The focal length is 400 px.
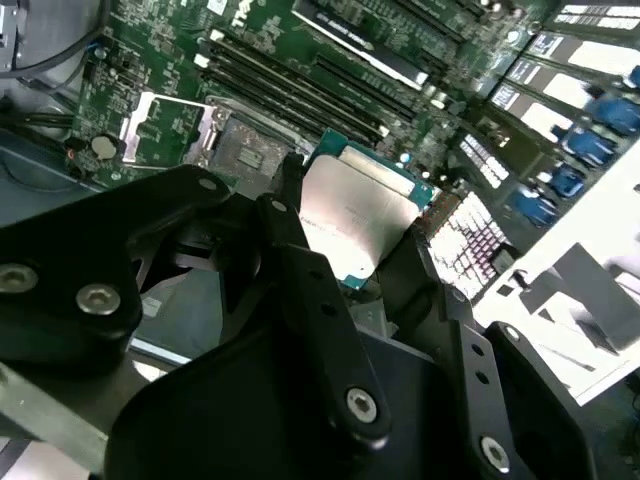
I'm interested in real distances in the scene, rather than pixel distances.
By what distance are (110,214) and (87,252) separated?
0.013 metres

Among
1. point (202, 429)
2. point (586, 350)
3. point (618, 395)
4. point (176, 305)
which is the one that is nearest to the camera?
point (202, 429)

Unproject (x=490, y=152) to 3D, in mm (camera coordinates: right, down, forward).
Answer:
(118, -59, 271)

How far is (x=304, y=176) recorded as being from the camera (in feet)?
0.461

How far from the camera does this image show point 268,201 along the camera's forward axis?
11.0cm

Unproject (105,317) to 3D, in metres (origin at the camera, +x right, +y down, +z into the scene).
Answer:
(-0.032, 0.012, 0.060)

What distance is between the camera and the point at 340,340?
0.234ft

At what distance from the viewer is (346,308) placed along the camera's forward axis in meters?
0.081

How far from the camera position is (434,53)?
294mm

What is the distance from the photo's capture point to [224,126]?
0.323 m

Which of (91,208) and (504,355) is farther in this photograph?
(504,355)

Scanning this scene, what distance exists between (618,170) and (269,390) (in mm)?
196

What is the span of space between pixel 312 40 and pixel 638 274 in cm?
40.3

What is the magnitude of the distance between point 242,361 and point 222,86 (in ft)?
0.933

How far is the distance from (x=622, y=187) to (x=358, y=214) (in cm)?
13.4

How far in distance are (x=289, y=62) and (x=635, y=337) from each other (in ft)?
1.041

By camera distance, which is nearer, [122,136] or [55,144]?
[122,136]

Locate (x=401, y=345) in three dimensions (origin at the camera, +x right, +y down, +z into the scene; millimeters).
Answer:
(19, 25, 91)

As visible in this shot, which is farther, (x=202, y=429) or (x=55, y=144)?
(x=55, y=144)

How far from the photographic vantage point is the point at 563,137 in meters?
0.218

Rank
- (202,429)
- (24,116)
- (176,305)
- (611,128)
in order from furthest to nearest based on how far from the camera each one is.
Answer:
(24,116) > (176,305) > (611,128) > (202,429)

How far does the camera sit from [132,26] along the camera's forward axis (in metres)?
0.289

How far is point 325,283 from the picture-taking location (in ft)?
0.278
